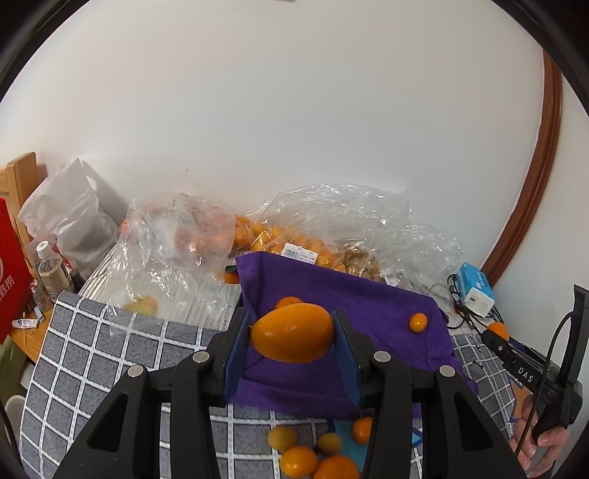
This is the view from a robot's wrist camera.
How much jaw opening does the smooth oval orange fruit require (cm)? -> 3.7
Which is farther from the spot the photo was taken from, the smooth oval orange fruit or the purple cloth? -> purple cloth
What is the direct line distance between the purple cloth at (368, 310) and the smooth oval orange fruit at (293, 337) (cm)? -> 27.7
